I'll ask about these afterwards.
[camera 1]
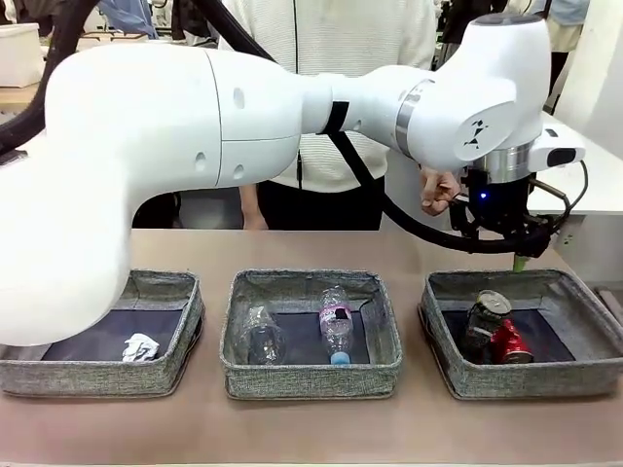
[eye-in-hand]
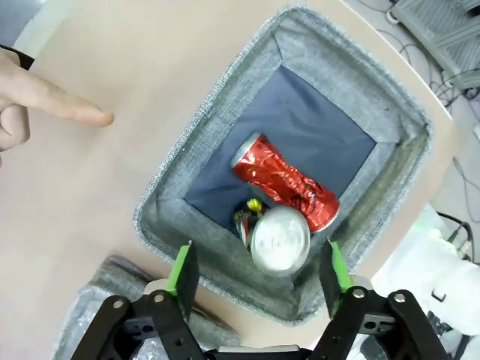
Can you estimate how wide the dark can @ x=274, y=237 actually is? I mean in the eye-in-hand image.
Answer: About 2.1 inches.
